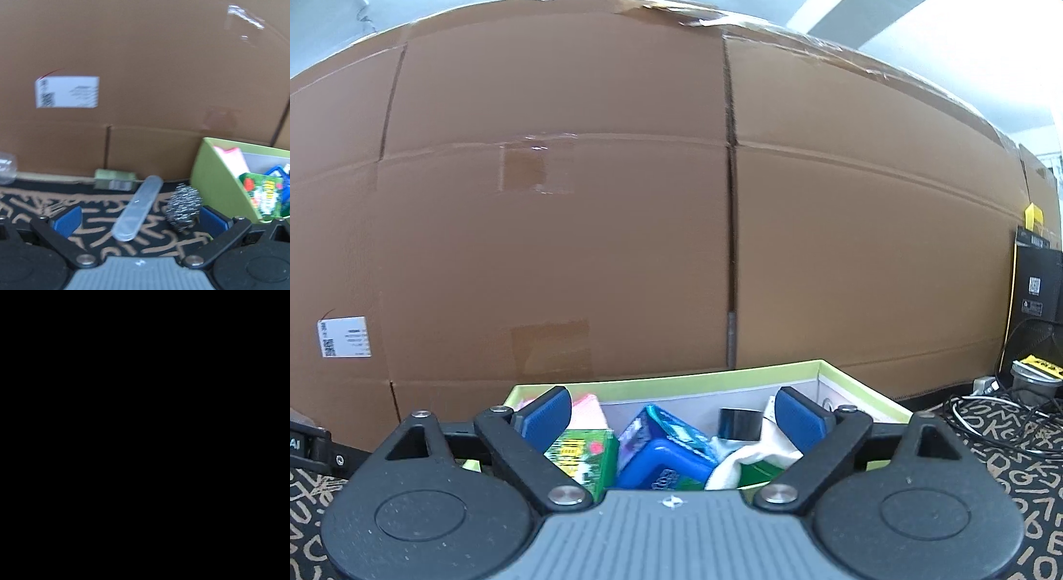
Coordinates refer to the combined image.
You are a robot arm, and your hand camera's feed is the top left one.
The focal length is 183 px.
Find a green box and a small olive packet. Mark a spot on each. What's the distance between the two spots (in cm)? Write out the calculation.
Green box: at (221, 184), depth ≈ 21.8 cm
Small olive packet: at (114, 179), depth ≈ 26.2 cm
Gap in the image plane ≈ 14.2 cm
Depth gap = 26.2 - 21.8 = 4.4 cm
Straight-line distance = √(gap in the image plane² + depth gap²) = √(14.2² + 4.4²) = 14.9 cm
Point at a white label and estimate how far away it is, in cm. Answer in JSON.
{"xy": [67, 92], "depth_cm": 20.0}
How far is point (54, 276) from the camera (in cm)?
4.7
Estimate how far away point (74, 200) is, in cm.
23.4
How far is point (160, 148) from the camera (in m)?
0.272
